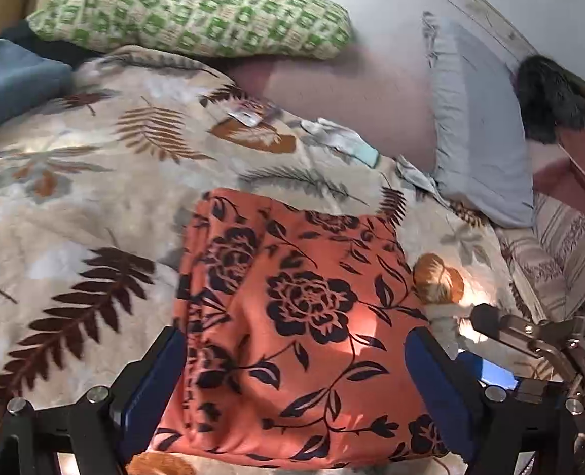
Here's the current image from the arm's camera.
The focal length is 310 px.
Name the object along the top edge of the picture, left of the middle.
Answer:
It is a green and white patterned pillow.
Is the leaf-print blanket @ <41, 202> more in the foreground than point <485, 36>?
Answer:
yes
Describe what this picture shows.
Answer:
A folded orange-red cloth with a dark floral print lies on a beige leaf-patterned bed cover, with pillows behind it and black gripper parts at the bottom corners.
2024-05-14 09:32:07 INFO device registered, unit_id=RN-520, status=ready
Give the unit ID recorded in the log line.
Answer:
RN-520
